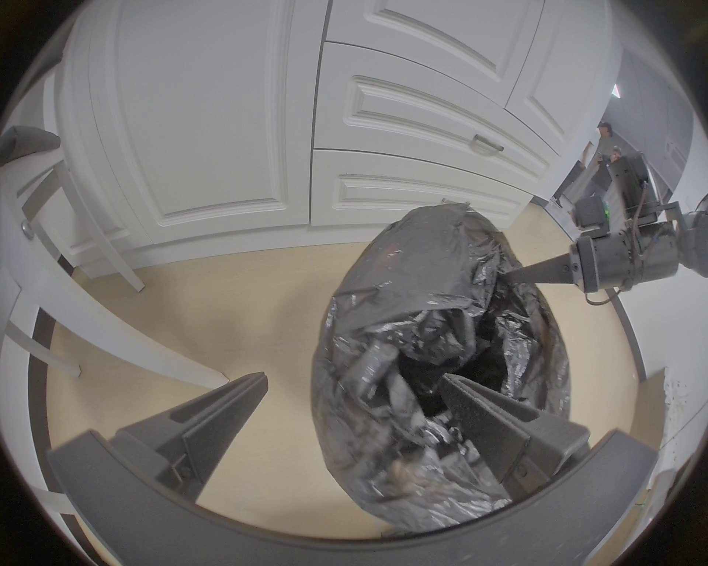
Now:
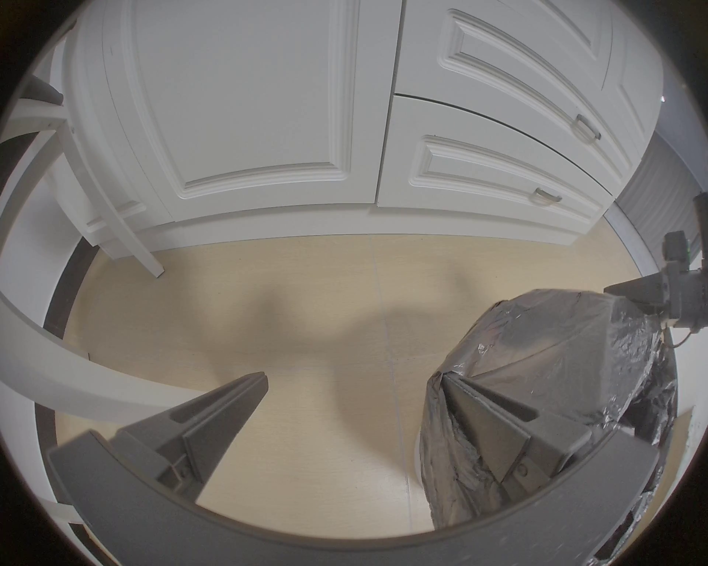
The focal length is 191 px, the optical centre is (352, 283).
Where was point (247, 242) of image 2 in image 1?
[214, 258]
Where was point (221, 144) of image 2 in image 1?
[193, 187]
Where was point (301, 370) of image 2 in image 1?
[261, 349]
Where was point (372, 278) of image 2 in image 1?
[311, 280]
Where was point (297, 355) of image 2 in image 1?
[257, 340]
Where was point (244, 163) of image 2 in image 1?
[210, 200]
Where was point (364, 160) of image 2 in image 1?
[297, 195]
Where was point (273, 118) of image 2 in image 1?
[230, 169]
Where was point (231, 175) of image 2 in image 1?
[200, 209]
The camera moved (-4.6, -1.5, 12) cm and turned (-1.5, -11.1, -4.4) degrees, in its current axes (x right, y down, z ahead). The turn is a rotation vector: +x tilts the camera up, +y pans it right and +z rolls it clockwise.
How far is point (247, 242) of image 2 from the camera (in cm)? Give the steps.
Match in image 1: (214, 258)
Lens distortion: too large to triangulate
Estimated depth ~ 37.6 cm
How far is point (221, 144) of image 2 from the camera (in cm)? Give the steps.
Match in image 1: (193, 187)
Lens distortion: too large to triangulate
Estimated depth ~ 19.9 cm
